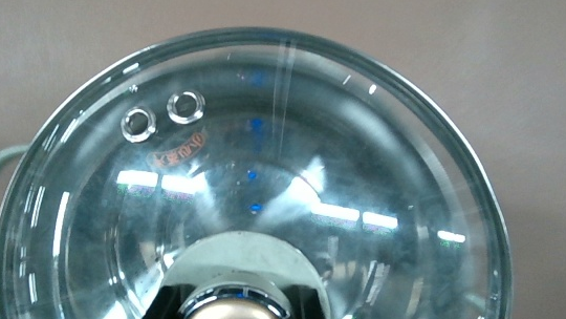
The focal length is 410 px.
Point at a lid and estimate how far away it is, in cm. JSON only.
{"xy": [276, 136], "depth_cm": 21.2}
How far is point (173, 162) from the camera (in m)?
0.212
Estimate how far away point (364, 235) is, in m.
0.212
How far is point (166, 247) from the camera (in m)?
0.214
